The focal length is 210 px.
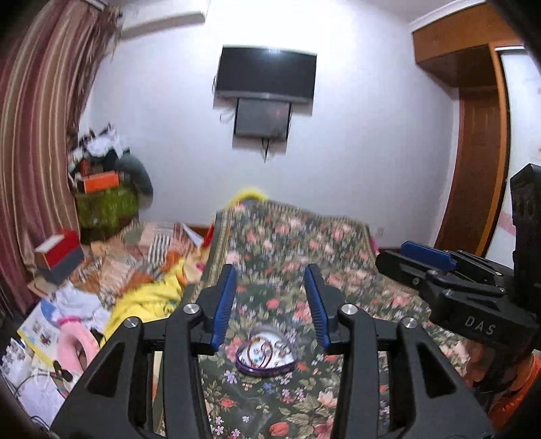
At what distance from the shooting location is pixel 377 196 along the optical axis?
5.456ft

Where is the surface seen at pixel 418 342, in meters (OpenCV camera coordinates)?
(0.054, 0.046, 0.052)

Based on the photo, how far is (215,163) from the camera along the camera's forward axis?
1.491m

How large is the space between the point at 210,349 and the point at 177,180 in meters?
1.648

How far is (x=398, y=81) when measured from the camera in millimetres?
1300

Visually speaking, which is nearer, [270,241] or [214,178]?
[270,241]

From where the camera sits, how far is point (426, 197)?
1695 mm

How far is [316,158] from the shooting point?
152.4cm

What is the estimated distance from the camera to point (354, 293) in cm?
51.1

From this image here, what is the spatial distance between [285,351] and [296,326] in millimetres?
71

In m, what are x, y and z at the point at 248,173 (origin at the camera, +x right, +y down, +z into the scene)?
(-0.174, -0.330, 1.537)

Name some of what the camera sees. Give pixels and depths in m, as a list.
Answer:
- heart-shaped tin (266, 355): 0.283 m
- soft floral bedspread (287, 242): 0.796 m

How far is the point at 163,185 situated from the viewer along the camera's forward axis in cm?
150.7

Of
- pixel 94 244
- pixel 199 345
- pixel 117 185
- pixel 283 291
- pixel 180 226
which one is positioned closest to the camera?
pixel 199 345

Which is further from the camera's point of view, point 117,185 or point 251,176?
point 251,176

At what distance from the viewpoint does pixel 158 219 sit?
1.607 meters

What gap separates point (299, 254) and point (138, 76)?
183.0 centimetres

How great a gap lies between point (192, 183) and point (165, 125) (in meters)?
0.523
